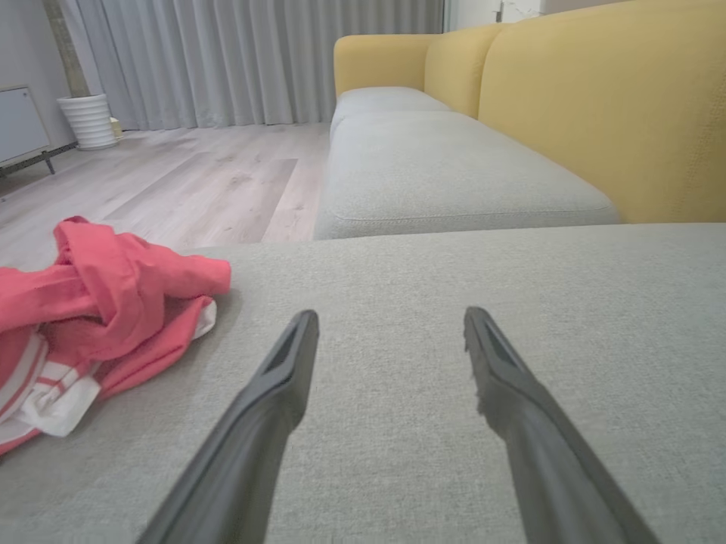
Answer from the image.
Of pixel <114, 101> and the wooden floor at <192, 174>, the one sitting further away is pixel <114, 101>.
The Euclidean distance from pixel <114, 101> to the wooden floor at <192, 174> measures 7.0 feet.
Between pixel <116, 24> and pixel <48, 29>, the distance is 2.2 feet.
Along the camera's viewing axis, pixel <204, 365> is 0.9 feet out.
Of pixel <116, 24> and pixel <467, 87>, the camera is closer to pixel <467, 87>.
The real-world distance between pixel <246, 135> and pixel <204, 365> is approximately 10.9 feet.
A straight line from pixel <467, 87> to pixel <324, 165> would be 3.2 feet long.
